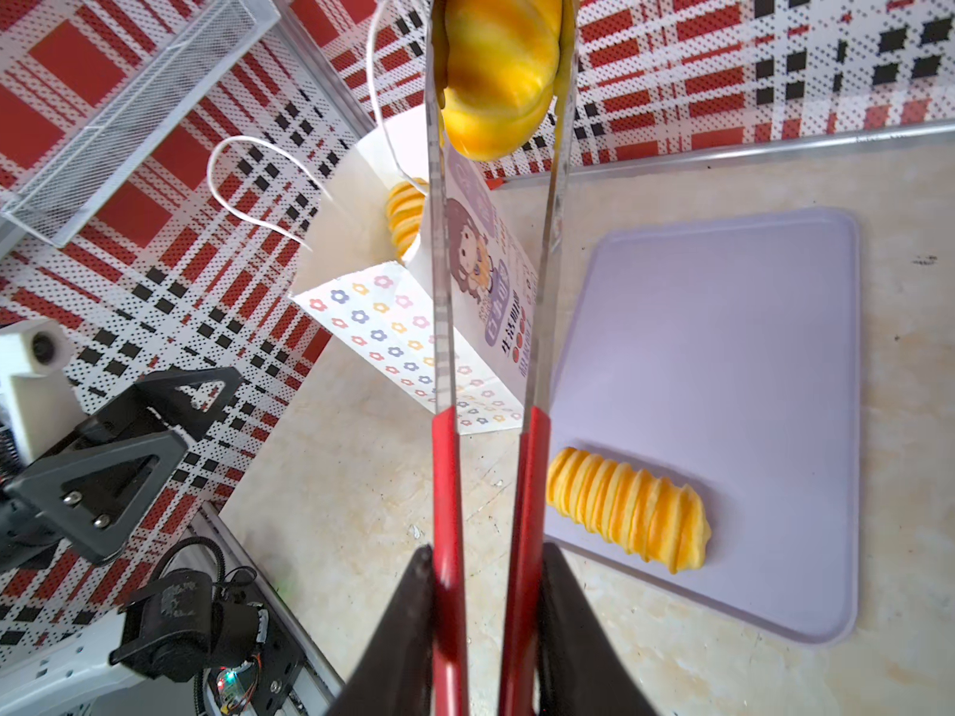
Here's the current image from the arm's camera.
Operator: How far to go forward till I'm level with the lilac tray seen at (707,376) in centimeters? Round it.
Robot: 28
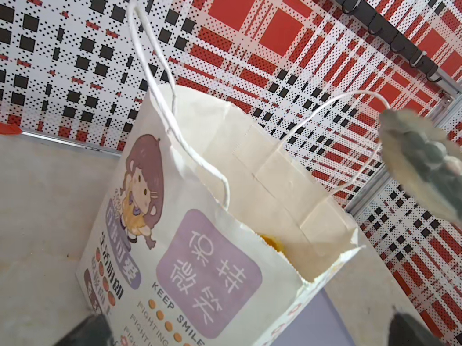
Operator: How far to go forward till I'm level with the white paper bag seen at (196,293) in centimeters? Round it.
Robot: 11
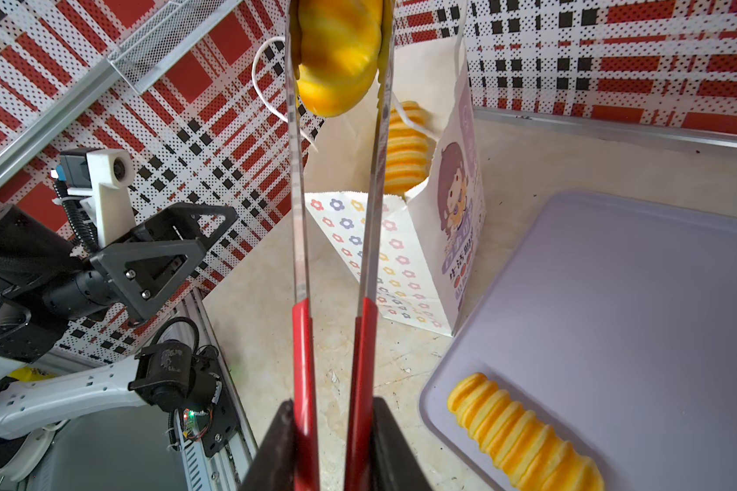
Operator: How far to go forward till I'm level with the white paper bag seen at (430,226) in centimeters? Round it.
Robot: 18
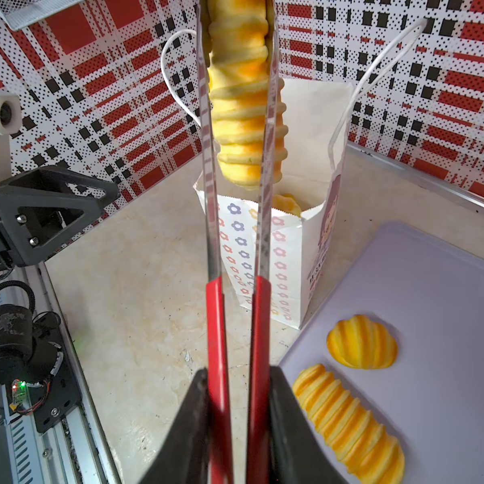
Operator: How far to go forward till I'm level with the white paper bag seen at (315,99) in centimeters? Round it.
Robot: 34
